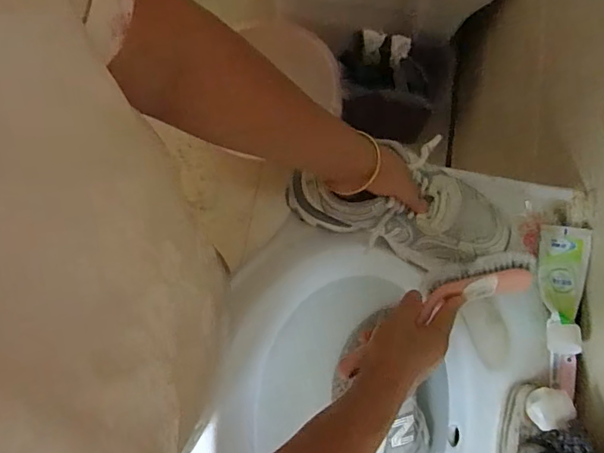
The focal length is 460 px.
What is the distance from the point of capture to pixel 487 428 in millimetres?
502

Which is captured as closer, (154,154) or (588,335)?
(154,154)

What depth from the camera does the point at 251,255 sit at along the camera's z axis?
20.59 inches

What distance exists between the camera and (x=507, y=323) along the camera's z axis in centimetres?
50.9

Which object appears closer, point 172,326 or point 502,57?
point 172,326

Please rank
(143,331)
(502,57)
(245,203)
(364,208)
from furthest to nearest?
(245,203) > (502,57) > (364,208) > (143,331)

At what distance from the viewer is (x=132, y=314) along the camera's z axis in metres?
0.210

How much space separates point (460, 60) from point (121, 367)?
1099mm

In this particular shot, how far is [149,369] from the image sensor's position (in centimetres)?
21.8

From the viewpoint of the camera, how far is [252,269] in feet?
1.713

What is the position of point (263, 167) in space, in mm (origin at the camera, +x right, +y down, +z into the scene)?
(-108, -166, 1297)

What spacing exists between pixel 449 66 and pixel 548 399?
86.4 cm

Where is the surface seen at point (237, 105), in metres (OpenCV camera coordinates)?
(-0.050, -0.094, 0.358)

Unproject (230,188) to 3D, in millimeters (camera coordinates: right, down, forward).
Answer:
(-201, -108, 1298)

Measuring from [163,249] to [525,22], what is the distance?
1.020 meters

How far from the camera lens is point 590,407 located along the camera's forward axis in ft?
1.539

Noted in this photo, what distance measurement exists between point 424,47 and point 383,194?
2.569 feet

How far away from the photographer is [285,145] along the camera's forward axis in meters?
0.392

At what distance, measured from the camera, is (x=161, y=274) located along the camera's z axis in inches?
9.27

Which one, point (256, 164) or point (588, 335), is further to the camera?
point (256, 164)

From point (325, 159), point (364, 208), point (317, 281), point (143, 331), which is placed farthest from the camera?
point (317, 281)

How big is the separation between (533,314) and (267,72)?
39.0cm

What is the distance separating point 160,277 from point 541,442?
0.425 m
